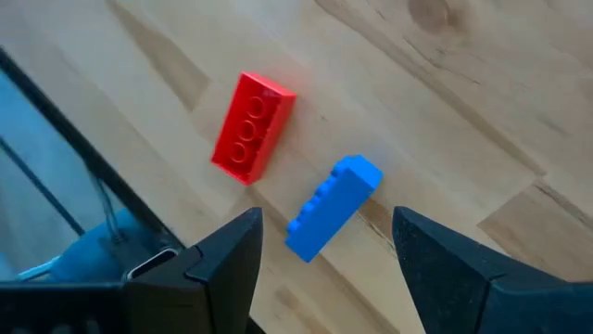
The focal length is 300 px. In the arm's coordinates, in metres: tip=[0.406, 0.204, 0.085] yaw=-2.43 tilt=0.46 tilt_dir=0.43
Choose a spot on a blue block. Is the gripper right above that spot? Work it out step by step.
Blue block: at (331, 206)
Spot straight below the gripper: (365, 183)
Gap right in the picture ≈ -0.017 m
Gap up in the picture ≈ -0.015 m
Picture right, in the arm's axes = (cos(yaw), sin(yaw)) = (cos(-2.43), sin(-2.43)) = (-0.757, -0.653)
Picture up, in the arm's axes = (-sin(yaw), cos(yaw)) = (0.653, -0.757)
Move = gap right × picture right + gap up × picture up = -0.017 × (-0.757, -0.653) + (-0.015) × (0.653, -0.757) = (0.003, 0.022) m
Target = tip + move = (0.406, 0.204) + (0.003, 0.022) = (0.409, 0.226) m
Distance to move = √(0.003² + 0.022²) = 0.022 m
Lined up (within 0.02 m)? 0.022 ≥ 0.02, so no
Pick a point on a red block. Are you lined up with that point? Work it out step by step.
Red block: at (250, 127)
Spot straight below the gripper: (365, 183)
Gap right in the picture ≈ -0.074 m
Gap up in the picture ≈ 0.024 m
Picture right, in the arm's axes = (cos(yaw), sin(yaw)) = (cos(-2.43), sin(-2.43)) = (-0.757, -0.653)
Picture up, in the arm's axes = (-sin(yaw), cos(yaw)) = (0.653, -0.757)
Move = gap right × picture right + gap up × picture up = -0.074 × (-0.757, -0.653) + 0.024 × (0.653, -0.757) = (0.072, 0.030) m
Target = tip + move = (0.406, 0.204) + (0.072, 0.030) = (0.478, 0.234) m
Distance to move = √(0.072² + 0.030²) = 0.078 m
Lined up (within 0.02 m)? 0.078 ≥ 0.02, so no
